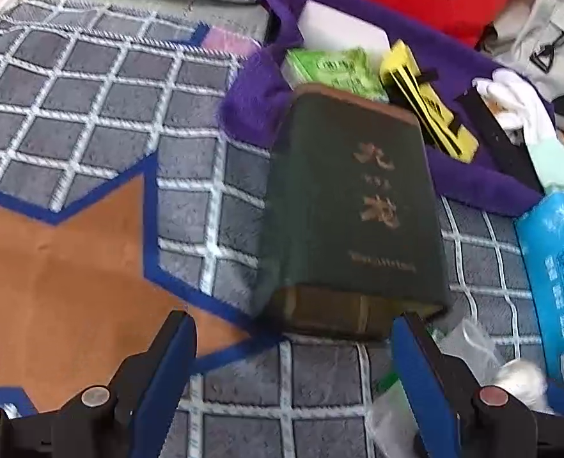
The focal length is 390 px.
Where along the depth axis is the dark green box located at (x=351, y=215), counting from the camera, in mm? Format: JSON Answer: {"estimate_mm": 162}
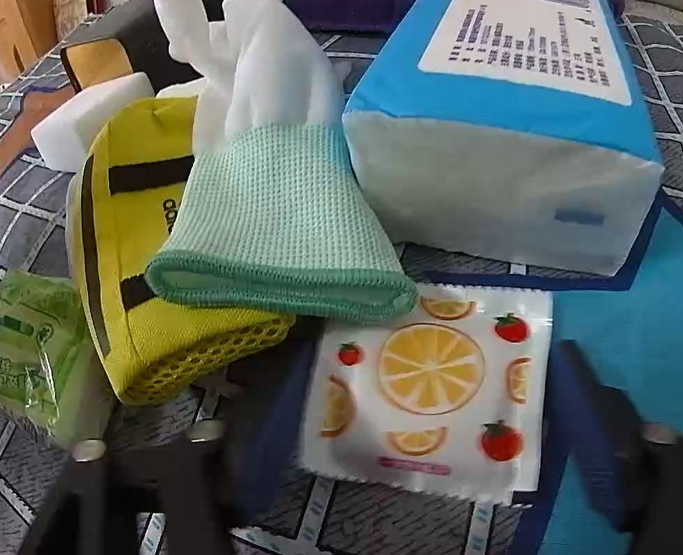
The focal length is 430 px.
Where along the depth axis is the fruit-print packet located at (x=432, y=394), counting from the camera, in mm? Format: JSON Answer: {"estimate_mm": 113}
